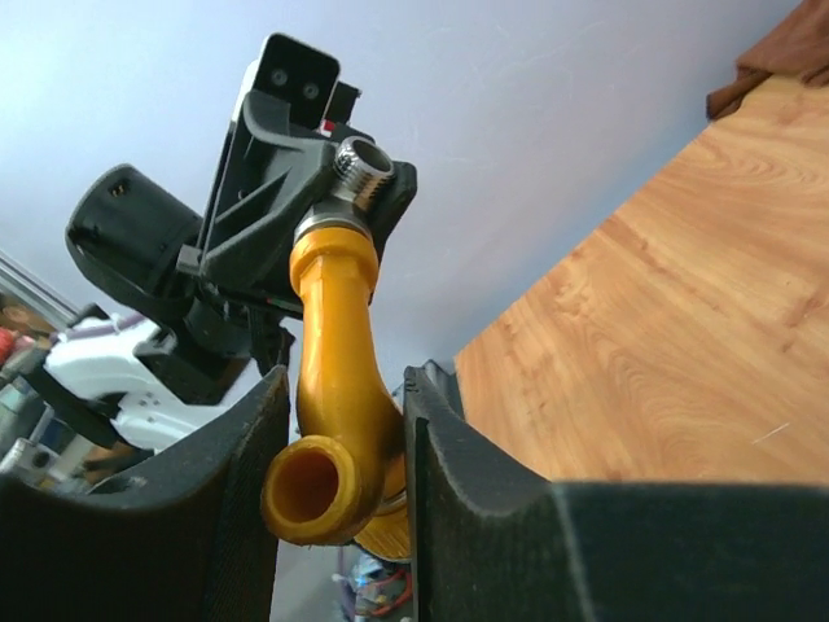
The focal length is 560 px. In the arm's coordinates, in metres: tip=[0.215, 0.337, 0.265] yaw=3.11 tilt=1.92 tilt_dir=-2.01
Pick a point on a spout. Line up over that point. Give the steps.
Spout: at (336, 480)
Going straight down, the gripper lands at: (348, 380)
Gap right in the picture ≈ -0.007 m
Gap up in the picture ≈ -0.033 m
Picture right, in the arm's axes = (cos(yaw), sin(yaw)) = (cos(3.11), sin(3.11)) = (-1.000, 0.032)
Picture up, in the arm's axes = (-sin(yaw), cos(yaw)) = (-0.032, -1.000)
Move = gap right × picture right + gap up × picture up = -0.007 × (-1.000, 0.032) + (-0.033) × (-0.032, -1.000) = (0.008, 0.033) m
Goal = tip + move = (0.215, 0.337) + (0.008, 0.033) = (0.223, 0.370) m
Distance to move = √(0.008² + 0.033²) = 0.034 m
Lined up before the move (within 0.02 m)? 0.034 ≥ 0.02, so no
